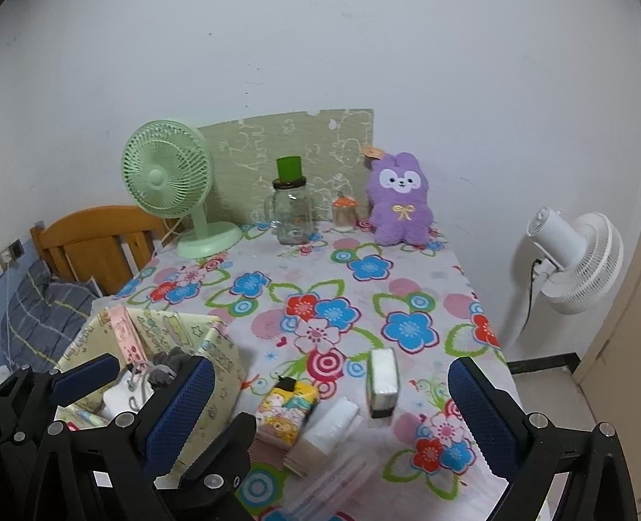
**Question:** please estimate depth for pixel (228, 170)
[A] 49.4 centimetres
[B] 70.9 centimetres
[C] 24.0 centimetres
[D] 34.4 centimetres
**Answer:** [B] 70.9 centimetres

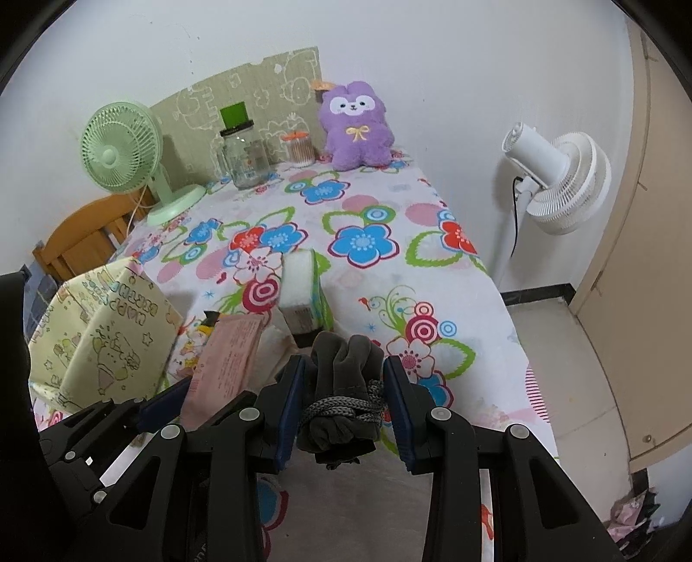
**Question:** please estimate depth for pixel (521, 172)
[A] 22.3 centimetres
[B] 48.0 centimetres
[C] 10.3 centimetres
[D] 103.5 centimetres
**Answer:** [B] 48.0 centimetres

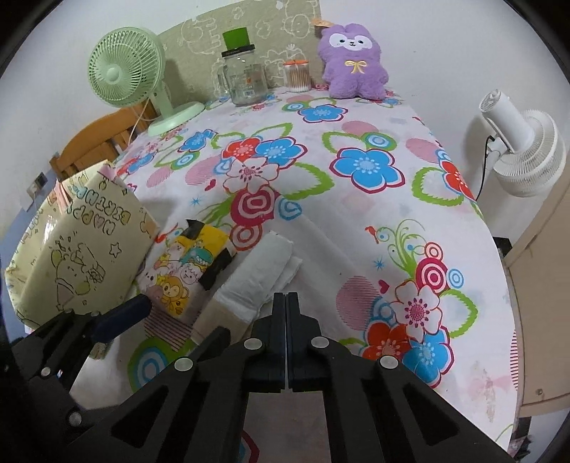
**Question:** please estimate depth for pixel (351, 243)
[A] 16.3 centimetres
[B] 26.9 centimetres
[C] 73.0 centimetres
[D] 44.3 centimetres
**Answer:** [A] 16.3 centimetres

